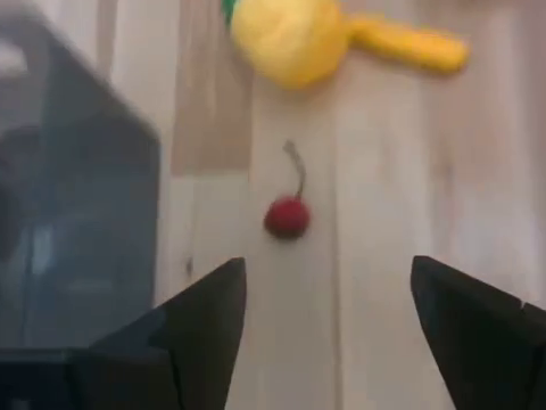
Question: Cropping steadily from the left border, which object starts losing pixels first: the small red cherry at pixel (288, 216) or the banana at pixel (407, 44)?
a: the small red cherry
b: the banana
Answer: a

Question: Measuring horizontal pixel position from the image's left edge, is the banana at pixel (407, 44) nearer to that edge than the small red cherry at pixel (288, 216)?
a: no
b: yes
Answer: a

